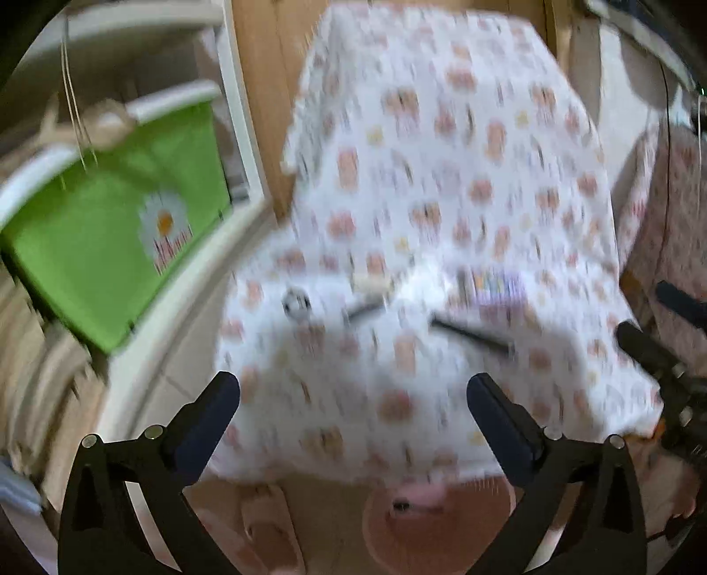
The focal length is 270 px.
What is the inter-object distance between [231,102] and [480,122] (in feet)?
1.434

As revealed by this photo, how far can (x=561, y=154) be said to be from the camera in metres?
0.221

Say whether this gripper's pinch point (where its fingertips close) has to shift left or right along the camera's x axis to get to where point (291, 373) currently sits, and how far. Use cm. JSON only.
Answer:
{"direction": "left", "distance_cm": 6.2}

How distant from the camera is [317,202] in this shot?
0.890 feet

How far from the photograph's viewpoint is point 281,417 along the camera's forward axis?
0.233 metres

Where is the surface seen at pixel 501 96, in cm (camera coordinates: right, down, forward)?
(15.7, -20.7, 19.5)

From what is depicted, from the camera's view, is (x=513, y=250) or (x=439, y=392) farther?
(x=513, y=250)

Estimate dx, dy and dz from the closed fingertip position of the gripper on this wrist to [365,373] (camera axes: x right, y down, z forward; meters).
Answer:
(0.014, 0.043, 0.132)

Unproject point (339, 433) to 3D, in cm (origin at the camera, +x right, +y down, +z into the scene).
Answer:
(-1.1, 12.3, 22.0)

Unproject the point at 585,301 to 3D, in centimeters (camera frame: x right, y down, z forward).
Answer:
(33.8, 1.0, 28.5)

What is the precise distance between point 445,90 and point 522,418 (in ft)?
0.929

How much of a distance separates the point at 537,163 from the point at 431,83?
154 millimetres

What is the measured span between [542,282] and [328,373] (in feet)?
1.040

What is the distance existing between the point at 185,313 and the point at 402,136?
0.365 metres

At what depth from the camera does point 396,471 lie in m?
0.198

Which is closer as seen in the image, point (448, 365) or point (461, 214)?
point (448, 365)

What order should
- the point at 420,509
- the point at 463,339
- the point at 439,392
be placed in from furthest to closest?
the point at 420,509 → the point at 463,339 → the point at 439,392

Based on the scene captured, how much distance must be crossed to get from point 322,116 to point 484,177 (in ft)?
0.663

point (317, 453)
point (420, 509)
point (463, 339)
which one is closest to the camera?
point (317, 453)

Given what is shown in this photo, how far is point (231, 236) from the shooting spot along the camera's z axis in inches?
17.58

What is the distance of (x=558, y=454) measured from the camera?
0.050 m

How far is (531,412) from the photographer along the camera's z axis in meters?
0.205

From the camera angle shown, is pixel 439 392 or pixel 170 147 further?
pixel 170 147

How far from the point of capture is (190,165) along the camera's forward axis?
0.357m

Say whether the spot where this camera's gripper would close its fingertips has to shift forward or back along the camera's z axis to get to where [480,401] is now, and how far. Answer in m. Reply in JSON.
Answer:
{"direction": "back", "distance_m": 0.041}

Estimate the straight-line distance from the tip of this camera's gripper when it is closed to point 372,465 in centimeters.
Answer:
13.4

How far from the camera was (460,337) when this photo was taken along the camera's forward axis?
28.0cm
